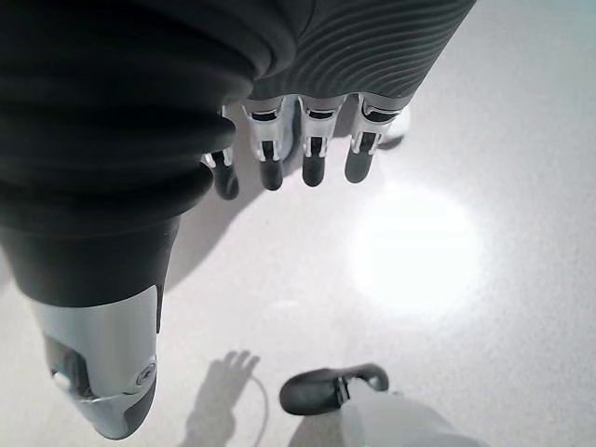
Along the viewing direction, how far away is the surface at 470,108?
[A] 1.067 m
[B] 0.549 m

[B]

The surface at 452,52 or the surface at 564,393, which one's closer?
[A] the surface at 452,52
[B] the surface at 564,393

[B]

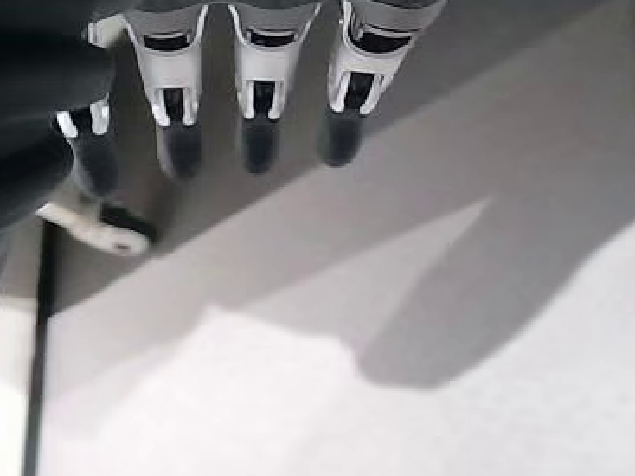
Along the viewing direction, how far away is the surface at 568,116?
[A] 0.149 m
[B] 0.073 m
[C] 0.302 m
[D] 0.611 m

[D]

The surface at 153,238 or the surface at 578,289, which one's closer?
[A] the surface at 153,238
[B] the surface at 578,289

[B]

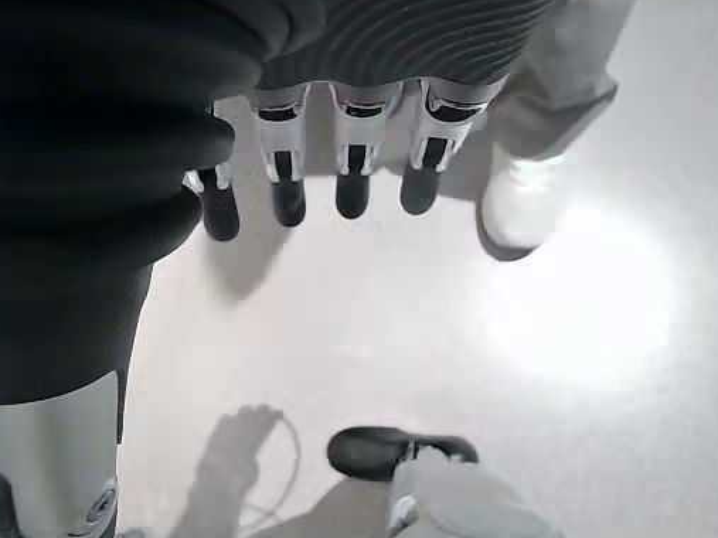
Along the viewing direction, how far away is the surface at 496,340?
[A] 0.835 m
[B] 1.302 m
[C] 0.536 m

[C]

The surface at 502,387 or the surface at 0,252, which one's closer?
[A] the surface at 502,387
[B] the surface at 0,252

[B]

